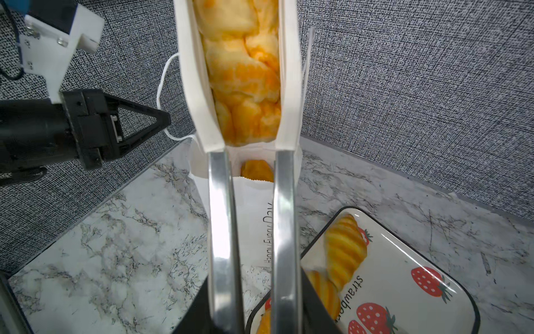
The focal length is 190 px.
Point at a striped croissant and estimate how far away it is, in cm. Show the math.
Location: (343, 239)
Endpoints: (326, 254), (366, 251)
Size in pixels = √((366 − 326)² + (254 − 251)²) = 40 px
Real size ≈ 7.8 cm
Distance = focal length × real size / size in pixels = 190 × 7.8 / 40 = 37.0 cm
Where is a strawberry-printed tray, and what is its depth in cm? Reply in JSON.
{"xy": [401, 296], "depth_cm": 35.0}
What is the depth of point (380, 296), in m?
0.35
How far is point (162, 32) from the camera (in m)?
0.54
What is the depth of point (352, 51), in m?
0.47
